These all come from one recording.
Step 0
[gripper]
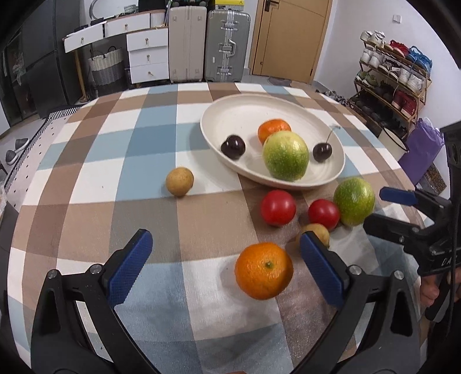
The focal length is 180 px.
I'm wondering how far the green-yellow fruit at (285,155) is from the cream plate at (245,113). Roughly 16.0 cm in a straight line.
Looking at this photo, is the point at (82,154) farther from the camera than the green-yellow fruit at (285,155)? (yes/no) Yes
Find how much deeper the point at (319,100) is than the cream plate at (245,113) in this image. 14.0 cm more distance.
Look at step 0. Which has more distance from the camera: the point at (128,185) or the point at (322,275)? I'd go with the point at (128,185).
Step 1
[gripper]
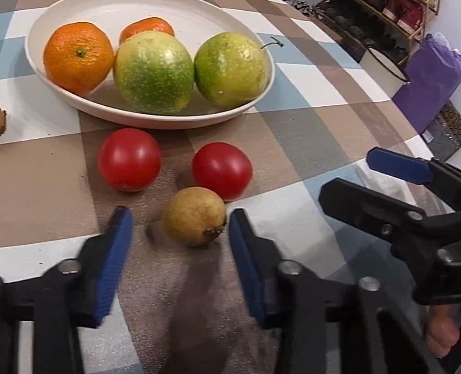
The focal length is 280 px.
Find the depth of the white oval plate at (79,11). Close to 20.8 cm.
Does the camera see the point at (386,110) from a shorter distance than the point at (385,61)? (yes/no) Yes
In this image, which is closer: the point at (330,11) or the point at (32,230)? The nearer one is the point at (32,230).
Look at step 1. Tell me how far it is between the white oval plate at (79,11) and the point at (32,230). My estimate is 22.9 cm.
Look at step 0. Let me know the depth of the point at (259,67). Maybe 244.3 cm.
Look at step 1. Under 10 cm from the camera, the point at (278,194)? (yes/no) No
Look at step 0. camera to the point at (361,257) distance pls Its depth is about 16.0 cm.
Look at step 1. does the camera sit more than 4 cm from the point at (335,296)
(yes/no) Yes
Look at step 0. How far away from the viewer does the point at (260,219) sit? Roughly 18.4 cm from the viewpoint.
